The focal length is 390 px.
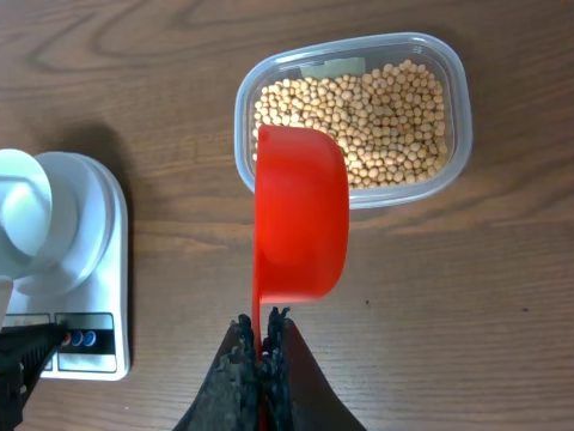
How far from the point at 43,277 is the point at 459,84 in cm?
37.5

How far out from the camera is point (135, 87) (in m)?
0.401

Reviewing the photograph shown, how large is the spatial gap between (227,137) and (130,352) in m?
0.225

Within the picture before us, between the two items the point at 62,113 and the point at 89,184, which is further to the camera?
the point at 62,113

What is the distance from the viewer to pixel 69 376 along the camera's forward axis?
35.1 cm

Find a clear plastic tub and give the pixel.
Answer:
(460, 133)

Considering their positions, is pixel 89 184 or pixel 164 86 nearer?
pixel 89 184

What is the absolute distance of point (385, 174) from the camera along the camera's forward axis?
0.933 ft

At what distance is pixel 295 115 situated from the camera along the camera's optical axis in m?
0.298

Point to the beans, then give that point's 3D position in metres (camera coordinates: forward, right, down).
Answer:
(386, 109), at (0.292, 0.072, -0.078)

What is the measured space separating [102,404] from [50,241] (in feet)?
0.549

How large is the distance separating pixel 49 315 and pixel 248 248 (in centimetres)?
20.7

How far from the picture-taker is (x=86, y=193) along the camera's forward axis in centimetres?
34.6

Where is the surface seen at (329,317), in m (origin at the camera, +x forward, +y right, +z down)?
(0.326, 0.034, 0.084)

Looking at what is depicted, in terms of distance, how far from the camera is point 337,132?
293 millimetres

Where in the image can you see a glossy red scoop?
(301, 216)

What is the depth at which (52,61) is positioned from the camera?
431 millimetres

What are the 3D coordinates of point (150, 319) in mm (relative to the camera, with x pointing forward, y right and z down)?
(357, -130, 98)

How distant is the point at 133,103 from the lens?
1.306ft

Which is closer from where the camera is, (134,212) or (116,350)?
(116,350)
